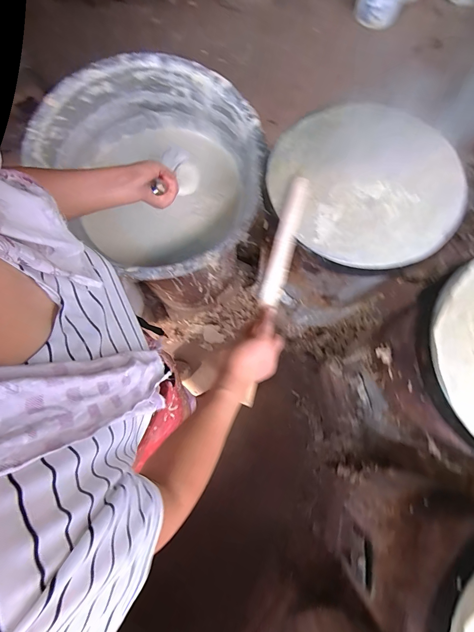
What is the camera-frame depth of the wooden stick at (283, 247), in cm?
58.0
